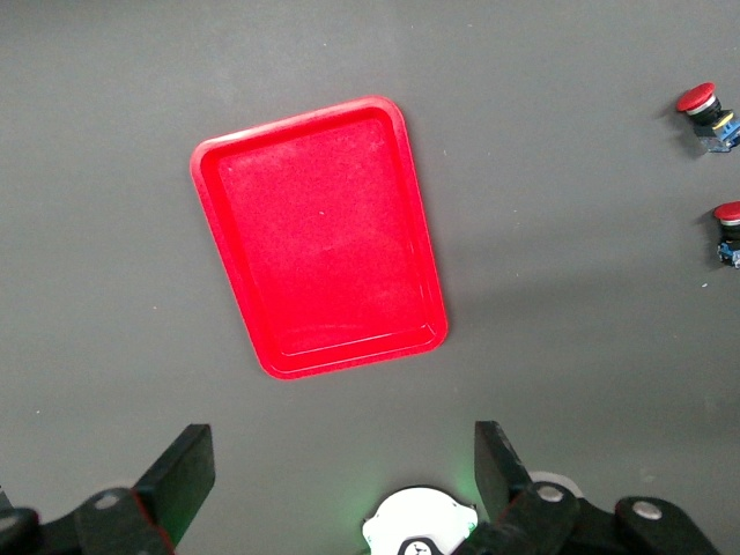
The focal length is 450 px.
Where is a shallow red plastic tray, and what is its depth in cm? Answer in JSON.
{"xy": [312, 201], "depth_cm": 57.6}
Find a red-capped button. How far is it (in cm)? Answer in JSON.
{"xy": [695, 97], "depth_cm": 50.1}
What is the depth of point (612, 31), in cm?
50.5
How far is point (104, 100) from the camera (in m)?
0.547
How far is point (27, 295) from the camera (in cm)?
63.3
